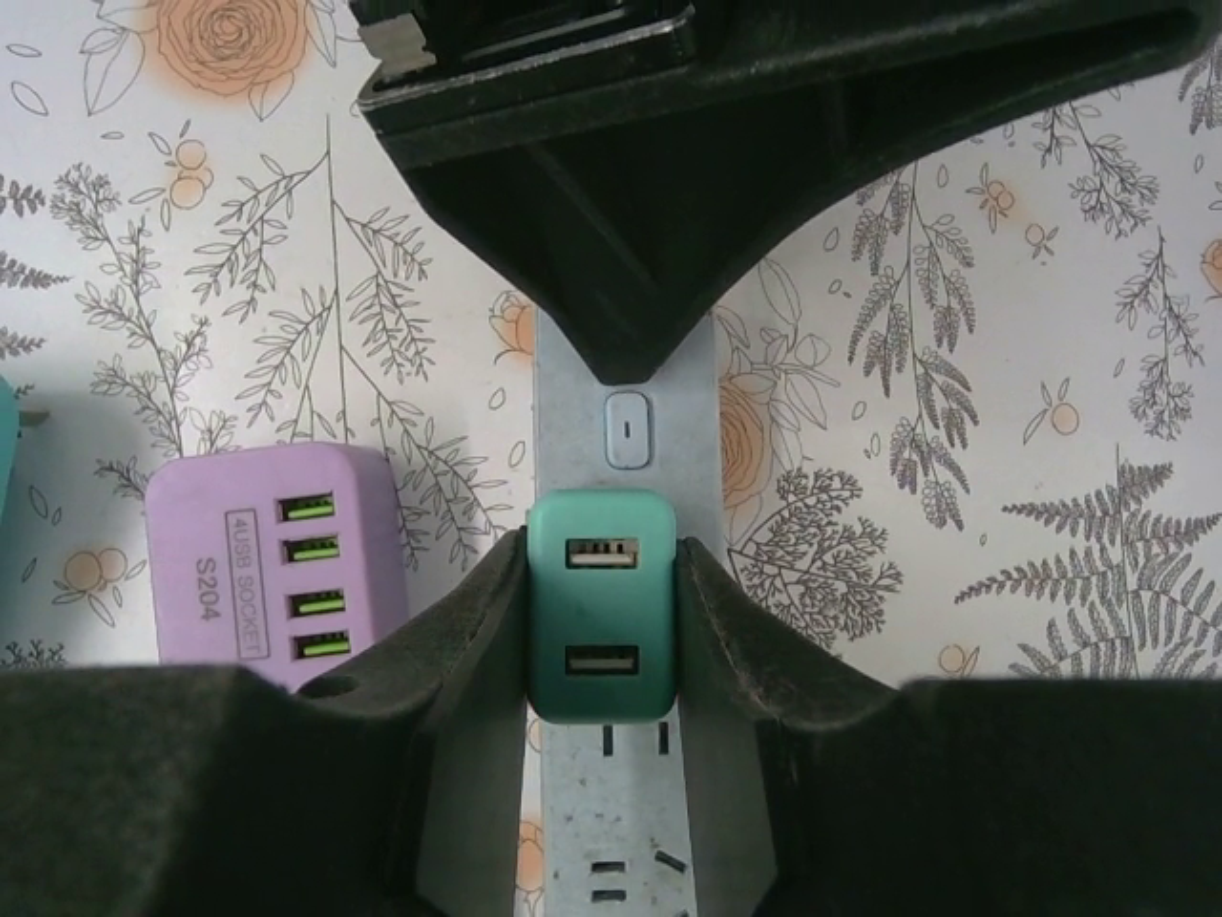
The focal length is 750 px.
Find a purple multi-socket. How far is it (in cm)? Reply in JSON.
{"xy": [273, 543], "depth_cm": 16.9}
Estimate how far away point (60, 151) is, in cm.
20.3
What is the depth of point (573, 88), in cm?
9.4
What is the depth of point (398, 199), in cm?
20.5
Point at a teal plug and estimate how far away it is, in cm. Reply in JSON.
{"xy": [600, 545], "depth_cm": 12.9}
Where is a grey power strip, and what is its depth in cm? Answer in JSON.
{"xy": [617, 841], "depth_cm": 17.0}
